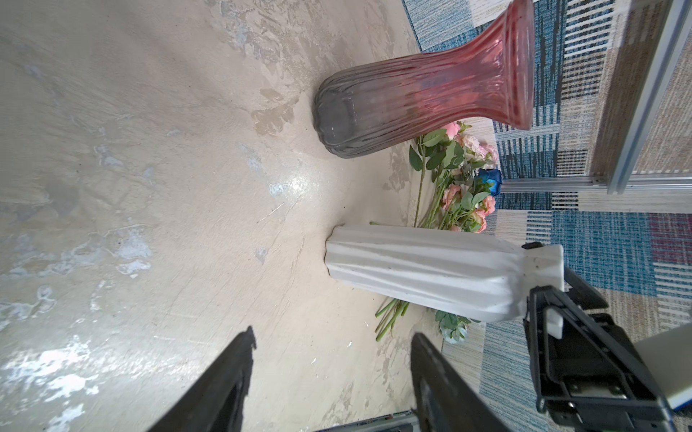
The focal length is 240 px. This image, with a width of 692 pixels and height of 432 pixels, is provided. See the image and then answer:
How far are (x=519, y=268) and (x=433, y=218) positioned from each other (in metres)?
0.438

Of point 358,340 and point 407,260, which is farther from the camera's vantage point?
point 358,340

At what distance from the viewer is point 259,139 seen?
258 millimetres

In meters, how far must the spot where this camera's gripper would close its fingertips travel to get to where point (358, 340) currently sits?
0.347

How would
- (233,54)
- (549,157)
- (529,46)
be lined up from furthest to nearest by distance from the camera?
1. (549,157)
2. (233,54)
3. (529,46)

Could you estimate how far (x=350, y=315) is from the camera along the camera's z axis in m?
0.385

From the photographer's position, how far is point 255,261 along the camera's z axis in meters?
0.257

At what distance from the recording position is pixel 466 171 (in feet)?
2.224

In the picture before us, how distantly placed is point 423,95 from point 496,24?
0.068 metres

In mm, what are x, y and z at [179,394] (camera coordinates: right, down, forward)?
(-131, 150, 208)

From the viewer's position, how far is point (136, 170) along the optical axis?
7.15 inches

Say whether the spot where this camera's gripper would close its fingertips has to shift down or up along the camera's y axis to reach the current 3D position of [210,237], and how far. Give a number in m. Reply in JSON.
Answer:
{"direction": "up", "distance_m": 0.027}

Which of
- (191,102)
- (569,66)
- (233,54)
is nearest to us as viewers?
(191,102)

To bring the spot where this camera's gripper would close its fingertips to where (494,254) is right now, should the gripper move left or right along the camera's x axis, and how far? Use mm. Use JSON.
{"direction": "right", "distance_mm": 148}

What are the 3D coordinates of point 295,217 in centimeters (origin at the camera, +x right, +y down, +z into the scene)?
(-4.5, 1.0, 29.7)

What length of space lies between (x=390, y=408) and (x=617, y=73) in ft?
2.628

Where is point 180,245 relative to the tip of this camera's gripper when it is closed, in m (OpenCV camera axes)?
(-0.127, -0.022, 0.111)

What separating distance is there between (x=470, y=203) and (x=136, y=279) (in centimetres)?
65.8

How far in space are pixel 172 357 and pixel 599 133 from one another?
968mm

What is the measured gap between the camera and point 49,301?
152 millimetres

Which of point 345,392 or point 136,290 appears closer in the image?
point 136,290

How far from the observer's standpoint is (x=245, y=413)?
10.01 inches

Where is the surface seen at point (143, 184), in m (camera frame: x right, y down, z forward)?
(-0.144, -0.017, 0.185)

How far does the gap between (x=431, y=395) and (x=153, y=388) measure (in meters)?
0.223

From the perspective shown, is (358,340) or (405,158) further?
(405,158)

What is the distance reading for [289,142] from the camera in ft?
0.943

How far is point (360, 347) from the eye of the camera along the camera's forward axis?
41.0 centimetres
